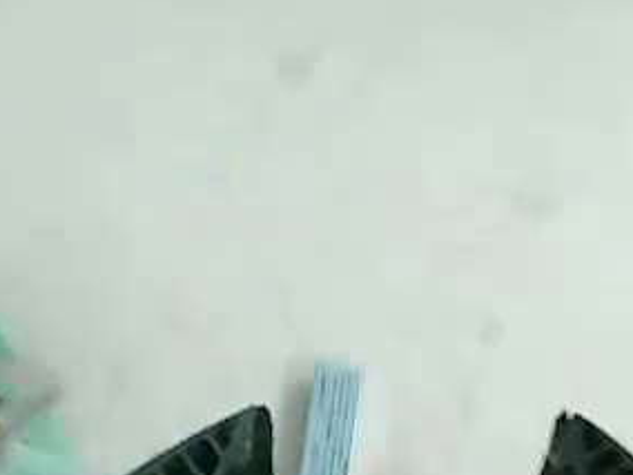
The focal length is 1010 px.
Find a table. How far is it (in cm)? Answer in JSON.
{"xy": [602, 141], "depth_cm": 41.0}
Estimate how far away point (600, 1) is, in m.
0.44
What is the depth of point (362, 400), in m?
0.35
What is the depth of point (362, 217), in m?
0.39
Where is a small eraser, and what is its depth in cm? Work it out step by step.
Position in the image: (328, 453)
Endpoints: (299, 457), (352, 463)
Size in the image = sqrt((352 - 299)^2 + (463 - 457)^2) = 53 px
True size: about 1.8 cm
Distance = focal length * true size / size in the image = 1010 * 1.8 / 53 = 34.3 cm
